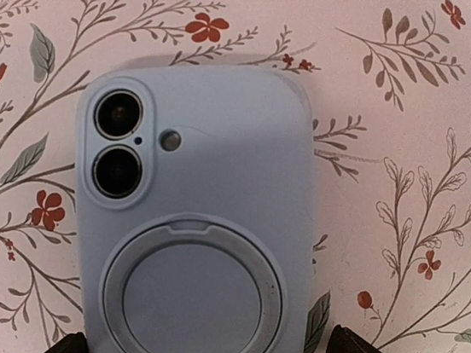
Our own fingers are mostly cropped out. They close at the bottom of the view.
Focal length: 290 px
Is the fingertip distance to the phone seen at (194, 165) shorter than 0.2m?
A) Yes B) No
A
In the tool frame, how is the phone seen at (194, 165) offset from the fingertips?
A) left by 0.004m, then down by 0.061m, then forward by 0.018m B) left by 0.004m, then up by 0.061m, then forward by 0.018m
B
